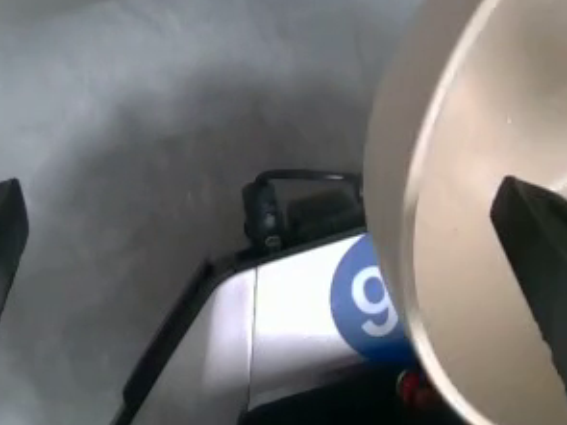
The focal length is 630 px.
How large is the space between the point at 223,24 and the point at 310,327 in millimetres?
340

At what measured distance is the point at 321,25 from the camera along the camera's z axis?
2.112 feet

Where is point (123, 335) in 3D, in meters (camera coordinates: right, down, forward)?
(-0.170, 0.131, 0.645)

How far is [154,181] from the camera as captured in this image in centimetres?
63.1

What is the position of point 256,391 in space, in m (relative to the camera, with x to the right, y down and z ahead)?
(-0.020, 0.124, 0.430)

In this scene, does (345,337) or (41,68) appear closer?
(345,337)

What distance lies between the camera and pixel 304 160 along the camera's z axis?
660 millimetres

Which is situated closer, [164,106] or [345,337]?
[345,337]

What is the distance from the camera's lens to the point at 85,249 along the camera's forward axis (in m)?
0.62

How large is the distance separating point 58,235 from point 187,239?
13.2 cm

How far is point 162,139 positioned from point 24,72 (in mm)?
149

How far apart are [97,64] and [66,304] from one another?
0.809 ft

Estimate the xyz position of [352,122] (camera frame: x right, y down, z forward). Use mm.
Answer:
(69, -93, 664)

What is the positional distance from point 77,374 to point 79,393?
0.02 metres

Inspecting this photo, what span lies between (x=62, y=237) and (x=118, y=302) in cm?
8.9

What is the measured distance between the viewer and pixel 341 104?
65.8 cm

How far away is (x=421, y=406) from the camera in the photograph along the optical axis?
450mm

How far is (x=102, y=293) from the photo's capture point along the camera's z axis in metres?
0.63

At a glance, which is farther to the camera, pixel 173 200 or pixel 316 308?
pixel 173 200

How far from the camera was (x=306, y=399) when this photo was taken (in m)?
0.44

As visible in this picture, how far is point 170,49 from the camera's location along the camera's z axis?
2.023 feet
